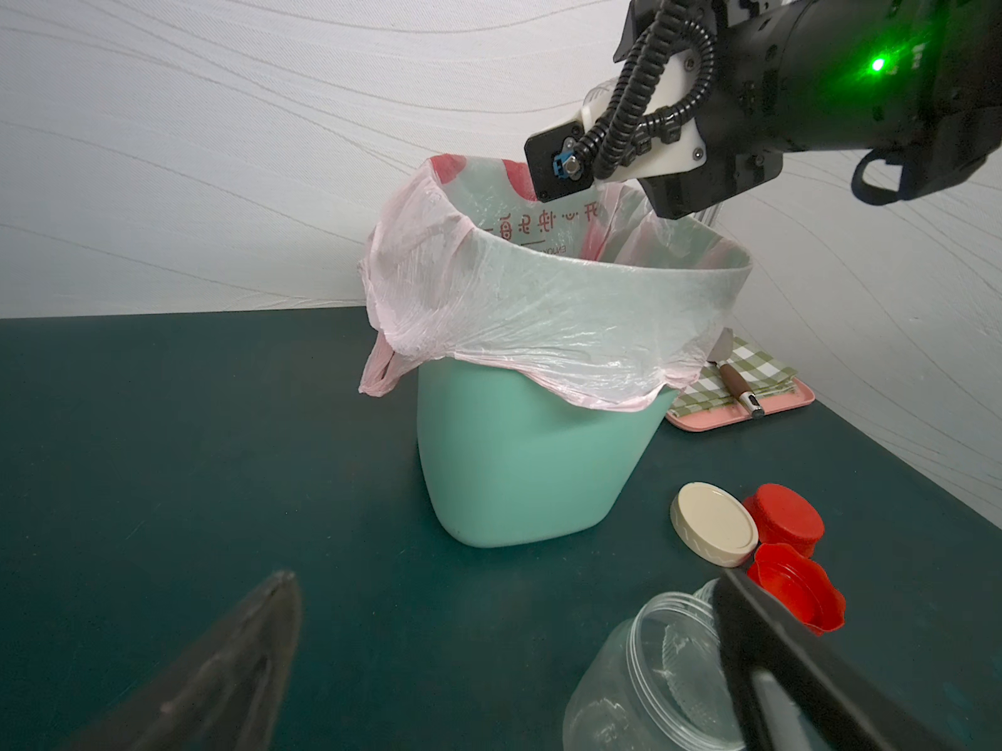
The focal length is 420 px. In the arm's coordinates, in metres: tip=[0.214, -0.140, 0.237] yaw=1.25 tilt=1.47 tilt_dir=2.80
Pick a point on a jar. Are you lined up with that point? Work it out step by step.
Jar: pixel (651, 694)
Spot straight below the gripper: below the image
Error right in the image ≈ 0.092 m
Error up in the image ≈ 0.033 m
Image right, in the arm's axes = (cos(yaw), sin(yaw)) = (cos(1.25), sin(1.25)) = (0.315, 0.949)
Image up, in the arm's axes = (-sin(yaw), cos(yaw)) = (-0.949, 0.315)
Move = error right × image right + error up × image up = 0.092 × (0.315, 0.949) + 0.033 × (-0.949, 0.315) = (-0.002, 0.098) m
Target = tip + move = (0.214, -0.140) + (-0.002, 0.098) = (0.212, -0.042) m
Length of the move = √((-0.002)² + 0.098²) = 0.098 m
Lined up (within 0.02 m)? 0.098 ≥ 0.02, so no
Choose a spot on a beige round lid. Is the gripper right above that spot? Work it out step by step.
Beige round lid: pixel (714, 522)
Spot straight below the gripper: below the image
Error right in the image ≈ 0.249 m
Error up in the image ≈ 0.214 m
Image right, in the arm's axes = (cos(yaw), sin(yaw)) = (cos(1.25), sin(1.25)) = (0.315, 0.949)
Image up, in the arm's axes = (-sin(yaw), cos(yaw)) = (-0.949, 0.315)
Move = error right × image right + error up × image up = 0.249 × (0.315, 0.949) + 0.214 × (-0.949, 0.315) = (-0.125, 0.304) m
Target = tip + move = (0.214, -0.140) + (-0.125, 0.304) = (0.089, 0.164) m
Length of the move = √((-0.125)² + 0.304²) = 0.329 m
Lined up (within 0.02 m)? 0.329 ≥ 0.02, so no
